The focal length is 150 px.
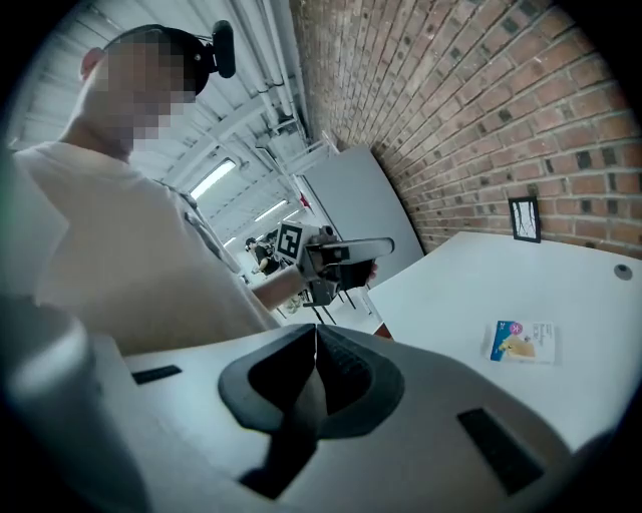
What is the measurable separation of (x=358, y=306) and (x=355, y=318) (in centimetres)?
20.7

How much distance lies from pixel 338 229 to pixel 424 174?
61.3 cm

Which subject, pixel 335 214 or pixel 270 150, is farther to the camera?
pixel 270 150

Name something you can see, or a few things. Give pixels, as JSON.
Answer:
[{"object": "packet", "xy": [523, 340]}]

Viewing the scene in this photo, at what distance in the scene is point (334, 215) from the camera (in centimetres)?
98.2

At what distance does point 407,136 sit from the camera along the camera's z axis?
0.612m

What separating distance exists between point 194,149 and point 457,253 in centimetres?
265.7

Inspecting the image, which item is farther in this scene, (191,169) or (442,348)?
(191,169)

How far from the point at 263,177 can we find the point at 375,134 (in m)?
3.077

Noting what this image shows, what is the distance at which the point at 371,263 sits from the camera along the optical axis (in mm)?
245

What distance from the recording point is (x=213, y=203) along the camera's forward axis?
2.893 metres

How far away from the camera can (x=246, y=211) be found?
3.775m

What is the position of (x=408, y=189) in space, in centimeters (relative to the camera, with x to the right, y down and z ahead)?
(59.7, -41.8, 89.5)

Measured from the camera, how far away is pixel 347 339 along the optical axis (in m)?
0.082

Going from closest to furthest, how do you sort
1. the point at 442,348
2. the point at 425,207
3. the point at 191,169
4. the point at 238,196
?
the point at 442,348 < the point at 425,207 < the point at 191,169 < the point at 238,196

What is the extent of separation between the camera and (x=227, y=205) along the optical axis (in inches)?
129.60

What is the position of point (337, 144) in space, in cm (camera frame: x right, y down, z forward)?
(19.5, -118.2, 146.4)

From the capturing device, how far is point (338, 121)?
1114mm
